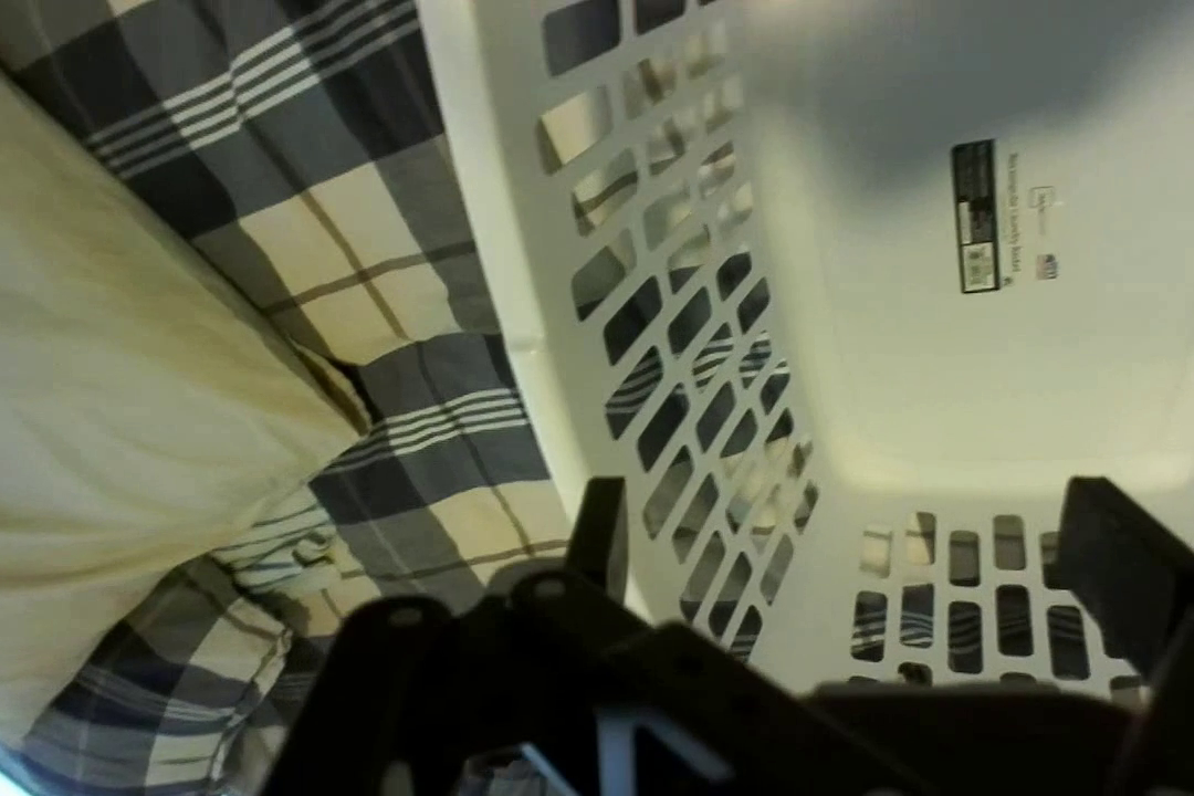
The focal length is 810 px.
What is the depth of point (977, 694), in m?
0.10
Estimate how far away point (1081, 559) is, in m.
0.15
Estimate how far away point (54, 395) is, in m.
0.68
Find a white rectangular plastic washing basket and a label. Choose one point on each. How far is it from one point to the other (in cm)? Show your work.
White rectangular plastic washing basket: pixel (938, 252), depth ~ 52.6 cm
Label: pixel (972, 156), depth ~ 48.8 cm
Offset across the image ~ 5.2 cm
Depth offset = 52.6 - 48.8 = 3.8 cm
Total distance = sqrt(offset across the image**2 + depth offset**2) = sqrt(5.2**2 + 3.8**2) = 6.4 cm
